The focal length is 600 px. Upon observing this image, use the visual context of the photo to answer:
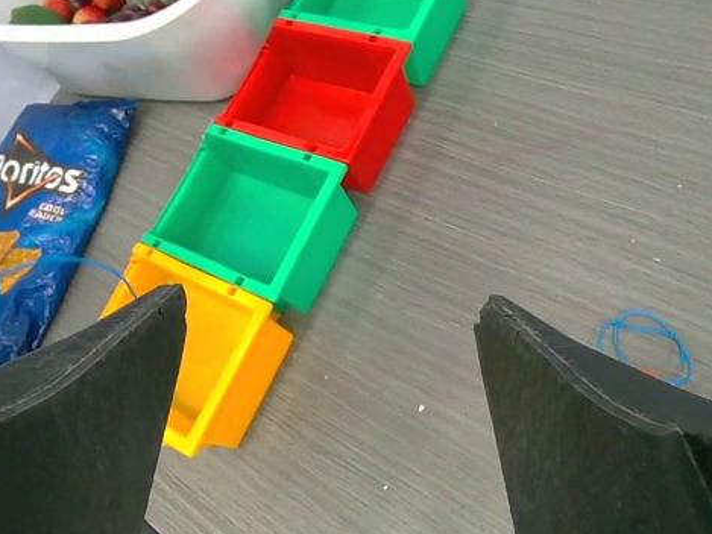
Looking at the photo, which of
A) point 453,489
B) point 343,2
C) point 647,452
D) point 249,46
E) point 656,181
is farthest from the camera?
point 343,2

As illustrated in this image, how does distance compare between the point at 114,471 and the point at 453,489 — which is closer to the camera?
the point at 114,471

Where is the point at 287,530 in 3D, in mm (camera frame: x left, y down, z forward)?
(51, 195, 448)

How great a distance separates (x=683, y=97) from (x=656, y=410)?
1.598 ft

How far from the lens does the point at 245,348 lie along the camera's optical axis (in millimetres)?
422

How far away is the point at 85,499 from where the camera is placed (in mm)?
95

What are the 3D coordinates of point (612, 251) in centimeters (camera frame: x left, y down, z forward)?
(-19.4, -1.2, 45.4)

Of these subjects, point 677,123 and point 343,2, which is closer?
point 677,123

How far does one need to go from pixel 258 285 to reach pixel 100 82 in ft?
1.151

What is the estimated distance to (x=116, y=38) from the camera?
49.0 cm

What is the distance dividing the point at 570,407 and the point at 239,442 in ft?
1.368

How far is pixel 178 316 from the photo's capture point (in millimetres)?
147

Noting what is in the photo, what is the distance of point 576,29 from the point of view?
1.746ft

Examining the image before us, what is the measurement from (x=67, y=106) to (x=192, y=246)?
0.811 ft

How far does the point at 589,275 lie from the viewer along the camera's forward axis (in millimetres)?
452

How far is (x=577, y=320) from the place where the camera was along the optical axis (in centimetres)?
44.3

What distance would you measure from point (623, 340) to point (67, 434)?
16.31 inches

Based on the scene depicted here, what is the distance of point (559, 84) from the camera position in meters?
0.517

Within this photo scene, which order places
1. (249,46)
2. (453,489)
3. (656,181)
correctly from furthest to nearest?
(249,46) > (656,181) > (453,489)

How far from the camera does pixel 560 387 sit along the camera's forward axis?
0.097 metres

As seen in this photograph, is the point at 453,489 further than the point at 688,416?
Yes

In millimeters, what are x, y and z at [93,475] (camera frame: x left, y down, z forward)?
(43, 34, 98)

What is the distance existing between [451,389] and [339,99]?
29.6 centimetres
